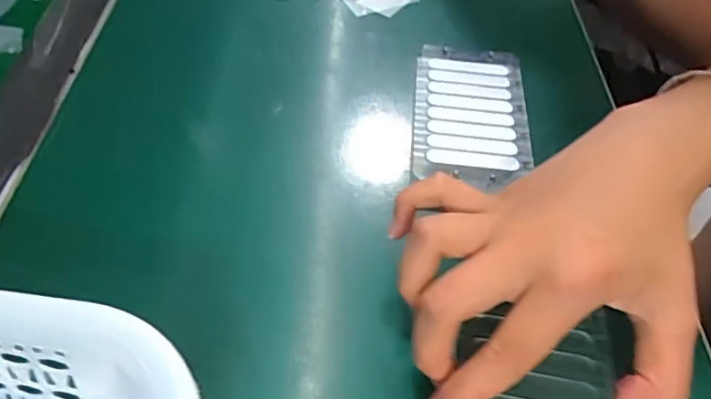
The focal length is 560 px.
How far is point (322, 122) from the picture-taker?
1.309ft

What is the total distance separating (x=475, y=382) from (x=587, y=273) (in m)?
0.059

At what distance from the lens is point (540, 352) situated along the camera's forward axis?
21.6 centimetres

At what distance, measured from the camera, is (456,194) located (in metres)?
0.256

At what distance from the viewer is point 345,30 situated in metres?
0.401

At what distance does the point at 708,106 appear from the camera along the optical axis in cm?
26.0

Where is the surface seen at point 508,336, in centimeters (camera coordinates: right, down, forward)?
(5.9, 5.3, 21.8)

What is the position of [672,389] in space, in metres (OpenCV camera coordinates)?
(0.123, 0.074, 0.219)

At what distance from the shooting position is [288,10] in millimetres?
422

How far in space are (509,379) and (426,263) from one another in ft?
0.178

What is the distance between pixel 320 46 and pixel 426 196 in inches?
7.45

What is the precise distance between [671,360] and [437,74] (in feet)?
0.696

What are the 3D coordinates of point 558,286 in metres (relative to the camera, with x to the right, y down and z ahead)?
(0.076, 0.033, 0.212)

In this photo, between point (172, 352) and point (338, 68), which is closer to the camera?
point (172, 352)

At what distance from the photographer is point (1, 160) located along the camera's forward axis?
315 mm

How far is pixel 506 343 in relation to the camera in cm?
21.8

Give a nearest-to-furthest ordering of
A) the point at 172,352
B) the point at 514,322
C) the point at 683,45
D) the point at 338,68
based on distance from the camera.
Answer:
1. the point at 172,352
2. the point at 514,322
3. the point at 338,68
4. the point at 683,45

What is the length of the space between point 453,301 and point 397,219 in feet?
0.179

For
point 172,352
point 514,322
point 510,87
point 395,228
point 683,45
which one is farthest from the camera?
point 683,45

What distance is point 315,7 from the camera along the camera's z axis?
42.0 centimetres

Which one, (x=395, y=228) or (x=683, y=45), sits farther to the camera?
(x=683, y=45)

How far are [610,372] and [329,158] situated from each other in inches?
9.07

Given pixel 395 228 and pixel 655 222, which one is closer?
pixel 655 222
